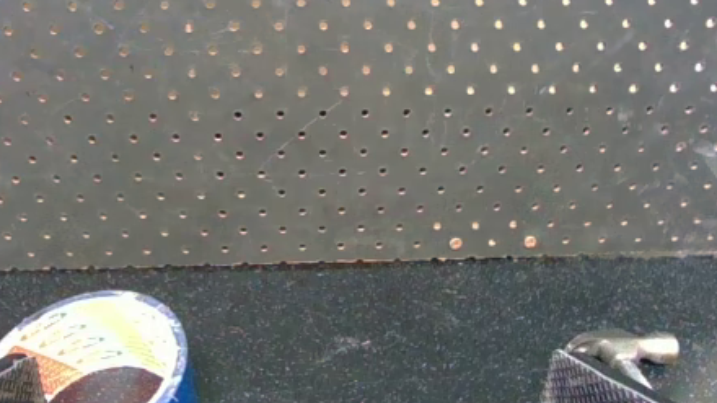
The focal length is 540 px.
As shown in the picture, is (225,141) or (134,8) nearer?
(134,8)

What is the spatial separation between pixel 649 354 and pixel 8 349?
32.0 cm

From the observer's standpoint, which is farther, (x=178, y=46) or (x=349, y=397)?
(x=178, y=46)

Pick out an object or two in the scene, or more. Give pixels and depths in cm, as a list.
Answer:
- blue tape roll (129,387): 26.7 cm

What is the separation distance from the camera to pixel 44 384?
0.812 feet

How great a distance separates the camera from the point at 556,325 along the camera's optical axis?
332 mm

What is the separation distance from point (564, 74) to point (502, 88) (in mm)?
38

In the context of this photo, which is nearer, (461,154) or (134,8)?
(134,8)

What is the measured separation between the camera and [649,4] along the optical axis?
329mm

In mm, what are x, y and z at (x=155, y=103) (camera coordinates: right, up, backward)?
(-122, 59, -308)

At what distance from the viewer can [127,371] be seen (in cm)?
27.6

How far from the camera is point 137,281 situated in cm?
33.8

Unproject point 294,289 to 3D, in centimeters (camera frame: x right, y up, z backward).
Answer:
(-4.2, -5.7, -34.3)

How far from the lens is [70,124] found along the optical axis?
0.306m

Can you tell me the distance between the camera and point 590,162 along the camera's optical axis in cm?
36.3

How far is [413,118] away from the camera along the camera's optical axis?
33.3 cm

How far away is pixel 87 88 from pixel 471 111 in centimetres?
23.3

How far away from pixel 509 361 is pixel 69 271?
0.283 meters
